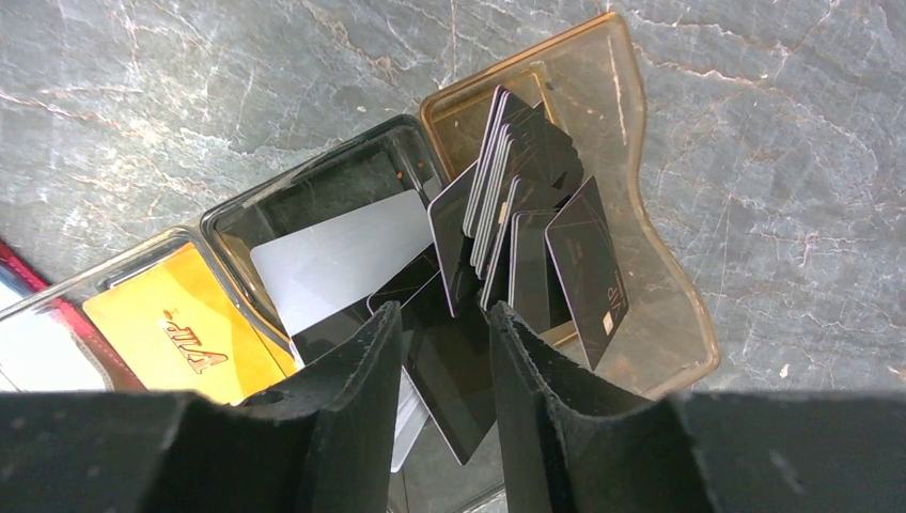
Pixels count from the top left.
- Taking the dark card near (x=577, y=234) as the fixed target, in which direction, right or left, must the gold card near (x=190, y=346) travel within the frame?
= right
- With the dark card near (x=577, y=234) as the reference, is the gold card near (x=190, y=346) down or up on screen?
= down
